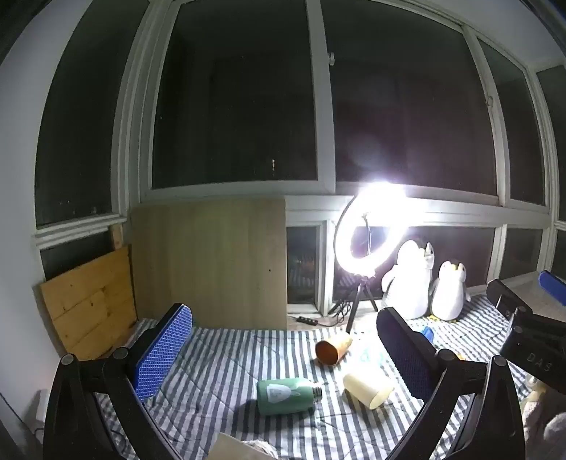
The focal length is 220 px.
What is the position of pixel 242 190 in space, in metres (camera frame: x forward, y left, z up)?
(0.698, 0.127, 0.125)

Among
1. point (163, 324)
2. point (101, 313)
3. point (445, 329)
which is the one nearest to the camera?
point (163, 324)

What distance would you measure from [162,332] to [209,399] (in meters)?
0.441

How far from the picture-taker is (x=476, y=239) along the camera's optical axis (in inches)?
29.22

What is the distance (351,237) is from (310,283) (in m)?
0.313

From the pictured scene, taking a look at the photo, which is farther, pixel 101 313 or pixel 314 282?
pixel 314 282

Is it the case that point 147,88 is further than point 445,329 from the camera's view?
Yes

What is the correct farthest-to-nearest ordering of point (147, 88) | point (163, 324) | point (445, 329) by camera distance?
point (147, 88) > point (445, 329) > point (163, 324)

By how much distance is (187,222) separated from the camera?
0.678 m

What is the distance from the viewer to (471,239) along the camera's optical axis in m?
0.743

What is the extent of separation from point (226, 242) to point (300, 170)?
32.4 cm

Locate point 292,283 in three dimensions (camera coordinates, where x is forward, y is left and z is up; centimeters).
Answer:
(80.0, -3.3, -19.2)

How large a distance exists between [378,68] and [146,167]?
37.87 inches

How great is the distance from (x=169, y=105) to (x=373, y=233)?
88.0 cm

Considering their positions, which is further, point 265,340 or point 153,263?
point 153,263

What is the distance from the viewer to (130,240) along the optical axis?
0.685 meters

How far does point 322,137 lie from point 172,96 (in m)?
0.584

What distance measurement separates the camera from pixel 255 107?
26.52 inches

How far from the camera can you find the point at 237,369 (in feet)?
1.558

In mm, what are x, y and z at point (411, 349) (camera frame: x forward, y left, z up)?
(72, -53, -49)

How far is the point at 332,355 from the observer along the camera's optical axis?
494mm

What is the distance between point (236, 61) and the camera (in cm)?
64.6

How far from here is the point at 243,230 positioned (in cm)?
67.0
